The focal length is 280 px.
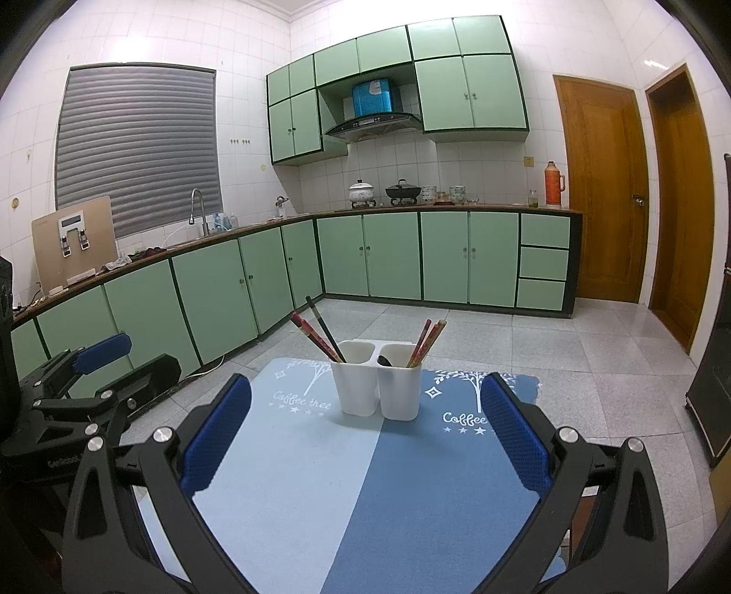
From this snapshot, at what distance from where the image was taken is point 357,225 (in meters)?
2.224

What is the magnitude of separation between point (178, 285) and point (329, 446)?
4.537 feet

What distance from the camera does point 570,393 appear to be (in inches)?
41.02

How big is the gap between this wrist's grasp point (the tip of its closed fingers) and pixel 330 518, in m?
0.301

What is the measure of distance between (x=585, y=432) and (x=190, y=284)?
2.121 metres

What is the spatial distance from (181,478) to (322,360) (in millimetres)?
1603

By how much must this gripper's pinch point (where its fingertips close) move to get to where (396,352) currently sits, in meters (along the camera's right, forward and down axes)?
(0.050, 0.345, 0.055)

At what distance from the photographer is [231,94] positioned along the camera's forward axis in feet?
6.108

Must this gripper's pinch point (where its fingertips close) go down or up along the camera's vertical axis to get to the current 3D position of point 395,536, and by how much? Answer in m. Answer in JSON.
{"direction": "down", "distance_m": 0.258}

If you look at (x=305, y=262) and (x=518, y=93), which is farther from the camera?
(x=305, y=262)

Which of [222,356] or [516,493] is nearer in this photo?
[516,493]

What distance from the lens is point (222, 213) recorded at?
2.075 meters

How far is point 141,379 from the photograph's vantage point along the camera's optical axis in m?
0.103

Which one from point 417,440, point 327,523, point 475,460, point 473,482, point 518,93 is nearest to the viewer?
point 327,523

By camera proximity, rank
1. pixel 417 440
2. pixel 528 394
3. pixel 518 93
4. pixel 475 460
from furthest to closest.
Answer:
pixel 518 93 > pixel 528 394 > pixel 417 440 > pixel 475 460

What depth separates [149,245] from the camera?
1.524 m

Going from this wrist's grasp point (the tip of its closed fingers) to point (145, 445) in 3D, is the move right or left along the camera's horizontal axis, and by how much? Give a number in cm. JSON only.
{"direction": "left", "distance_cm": 7.0}

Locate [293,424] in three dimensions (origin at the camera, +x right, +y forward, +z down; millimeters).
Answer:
(-134, 468, 231)

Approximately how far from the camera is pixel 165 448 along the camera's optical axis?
60mm

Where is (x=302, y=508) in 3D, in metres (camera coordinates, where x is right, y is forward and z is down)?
(-0.088, 0.300, 0.289)

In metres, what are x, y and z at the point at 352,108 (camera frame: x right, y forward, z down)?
(-0.146, 2.343, -1.917)

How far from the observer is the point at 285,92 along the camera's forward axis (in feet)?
6.940

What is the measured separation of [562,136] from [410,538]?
8.835 ft

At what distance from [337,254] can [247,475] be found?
2167mm

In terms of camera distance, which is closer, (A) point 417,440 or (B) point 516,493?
(B) point 516,493

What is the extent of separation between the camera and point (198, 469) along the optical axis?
0.066 m

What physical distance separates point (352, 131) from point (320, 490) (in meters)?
2.453
